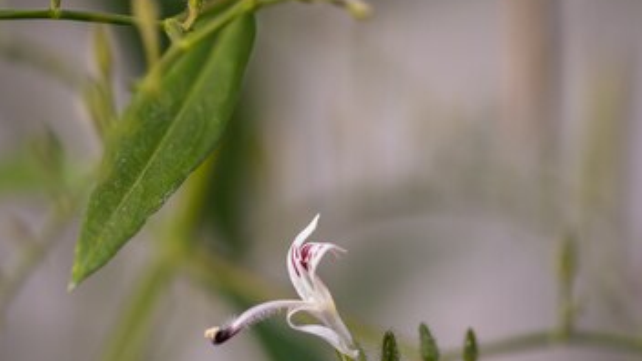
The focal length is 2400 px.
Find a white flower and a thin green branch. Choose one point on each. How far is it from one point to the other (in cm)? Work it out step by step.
White flower: pixel (303, 305), depth: about 17.0 cm
Thin green branch: pixel (88, 17), depth: about 16.4 cm
Gap across the image: about 2.4 cm
Depth gap = 17.0 - 16.4 = 0.6 cm
Straight-line distance = sqrt(gap across the image^2 + depth gap^2) = sqrt(2.4^2 + 0.6^2) = 2.5 cm
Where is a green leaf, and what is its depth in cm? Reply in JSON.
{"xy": [163, 141], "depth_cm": 17.2}
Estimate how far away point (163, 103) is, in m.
0.175
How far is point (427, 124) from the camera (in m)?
0.332
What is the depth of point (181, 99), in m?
0.175
